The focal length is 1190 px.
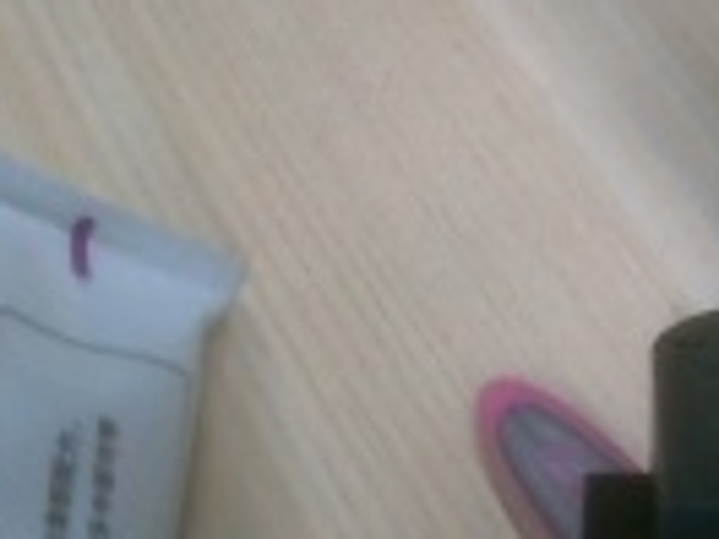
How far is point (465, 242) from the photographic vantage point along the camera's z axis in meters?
0.15

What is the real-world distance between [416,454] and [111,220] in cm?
4.3

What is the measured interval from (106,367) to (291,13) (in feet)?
0.21

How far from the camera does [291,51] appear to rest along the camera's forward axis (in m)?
0.17

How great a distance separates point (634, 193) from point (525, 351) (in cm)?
2.6

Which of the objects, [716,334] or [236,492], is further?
[236,492]

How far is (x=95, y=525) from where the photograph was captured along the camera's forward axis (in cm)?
12.0

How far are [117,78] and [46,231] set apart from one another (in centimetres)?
4.4

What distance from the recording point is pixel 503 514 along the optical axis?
134mm

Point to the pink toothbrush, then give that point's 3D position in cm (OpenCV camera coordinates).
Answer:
(547,460), at (2.1, 2.2, 13.4)

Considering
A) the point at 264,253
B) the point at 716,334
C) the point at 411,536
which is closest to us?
the point at 716,334

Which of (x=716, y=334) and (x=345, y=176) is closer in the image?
(x=716, y=334)

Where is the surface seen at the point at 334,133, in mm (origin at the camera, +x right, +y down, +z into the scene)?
(-2, -18, 161)

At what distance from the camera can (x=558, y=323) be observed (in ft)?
0.47

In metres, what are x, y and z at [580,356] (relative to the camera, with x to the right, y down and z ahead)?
(0.026, 0.010, 0.141)

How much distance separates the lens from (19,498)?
115 mm

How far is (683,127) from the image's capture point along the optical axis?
152 mm

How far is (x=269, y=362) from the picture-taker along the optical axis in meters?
0.15
